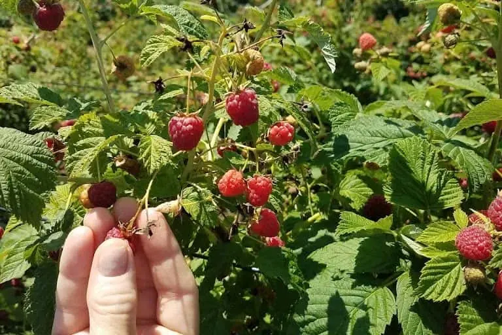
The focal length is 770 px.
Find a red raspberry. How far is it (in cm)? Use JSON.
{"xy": [474, 243], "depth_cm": 39.4}
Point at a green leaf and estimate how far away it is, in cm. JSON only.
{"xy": [370, 136], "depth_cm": 50.1}
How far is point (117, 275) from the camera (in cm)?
36.1
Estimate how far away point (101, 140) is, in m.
0.390
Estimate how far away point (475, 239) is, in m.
0.395
